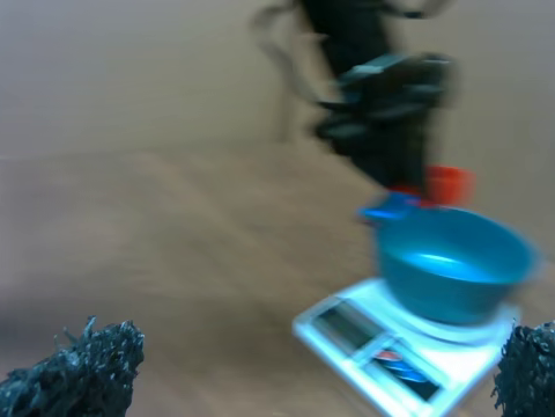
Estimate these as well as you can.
1. From what you can see on screen, is the blue bowl near column 456, row 260 up or down from the white scale near column 414, row 360?
Up.
2. Can you confirm whether the blue bowl near column 456, row 260 is wider than 3 inches? True or false?
True.
3. If we moved the white scale near column 414, row 360 instead of the camera, which way sideways would it need to go to be horizontally centred in the photo?
Left.
